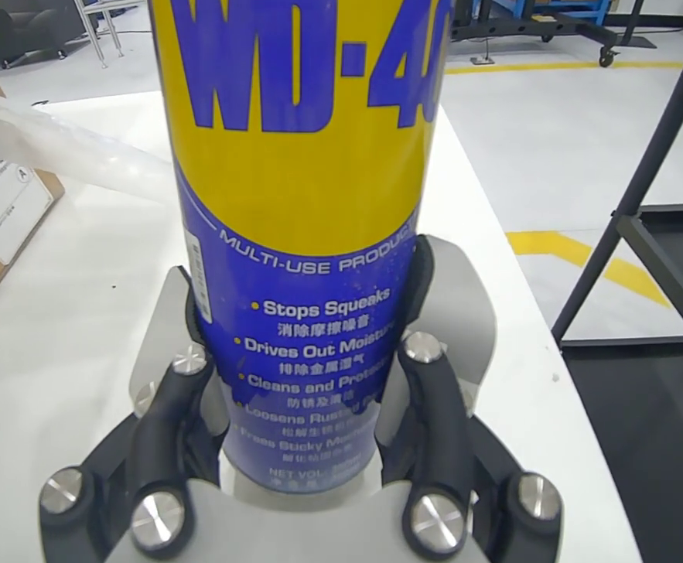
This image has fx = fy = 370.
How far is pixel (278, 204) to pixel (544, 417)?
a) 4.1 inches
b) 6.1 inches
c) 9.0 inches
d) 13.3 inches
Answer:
b
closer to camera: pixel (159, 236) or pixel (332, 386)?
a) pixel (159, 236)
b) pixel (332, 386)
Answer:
b
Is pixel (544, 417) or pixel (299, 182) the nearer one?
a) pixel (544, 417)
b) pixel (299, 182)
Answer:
b
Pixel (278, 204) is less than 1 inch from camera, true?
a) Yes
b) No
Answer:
b
